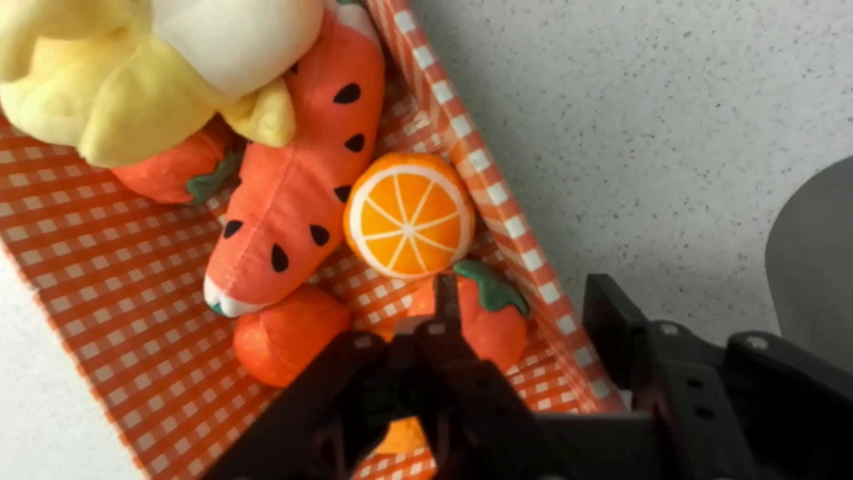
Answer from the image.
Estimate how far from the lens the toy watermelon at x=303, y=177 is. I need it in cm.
about 20.0 cm
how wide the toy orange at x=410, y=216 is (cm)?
about 5.5 cm
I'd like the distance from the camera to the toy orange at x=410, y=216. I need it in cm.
about 19.6 cm
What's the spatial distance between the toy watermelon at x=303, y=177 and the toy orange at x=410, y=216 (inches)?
about 1.8 in
